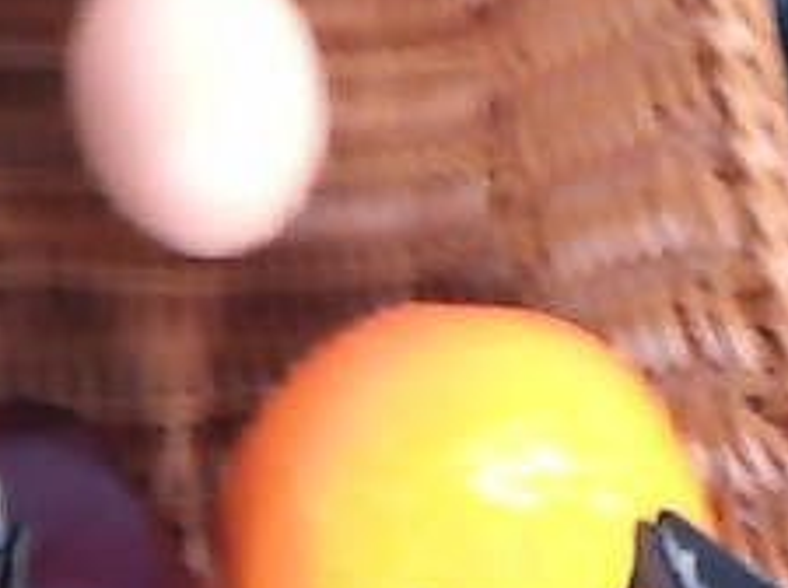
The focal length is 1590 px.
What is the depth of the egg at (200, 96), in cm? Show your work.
Real size ≈ 4.5 cm
Edges: (68, 96), (327, 96)
Size in pixels = 327 - 68 = 259 px
Distance = focal length · real size / size in pixels = 1590 · 4.5 / 259 = 27.6 cm
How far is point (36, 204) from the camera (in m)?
0.294
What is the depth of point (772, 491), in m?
0.267
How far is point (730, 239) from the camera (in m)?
0.279
